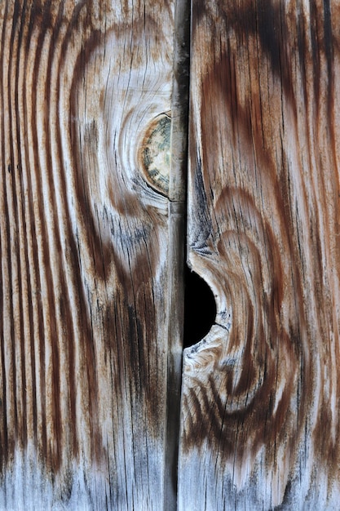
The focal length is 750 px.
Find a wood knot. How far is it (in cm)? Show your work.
Pixel: (156, 153)
Edges: (156, 189), (160, 113)
Size in pixels = √((160 − 156)² + (189 − 113)²) = 76 px
Physical size ≈ 2.7 cm
Distance from the camera = focal length × physical size ÷ size in pixels = 750 × 2.7 ÷ 76 = 26.6 cm
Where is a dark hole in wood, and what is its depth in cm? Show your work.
Pixel: (197, 308)
Edges: (196, 273), (197, 341)
Size in pixels = √((197 − 196)² + (341 − 273)²) = 68 px
Physical size ≈ 2.8 cm
Distance from the camera = focal length × physical size ÷ size in pixels = 750 × 2.8 ÷ 68 = 30.9 cm
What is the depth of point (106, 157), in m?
0.276
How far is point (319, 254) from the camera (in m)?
0.273
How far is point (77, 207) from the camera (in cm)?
27.8
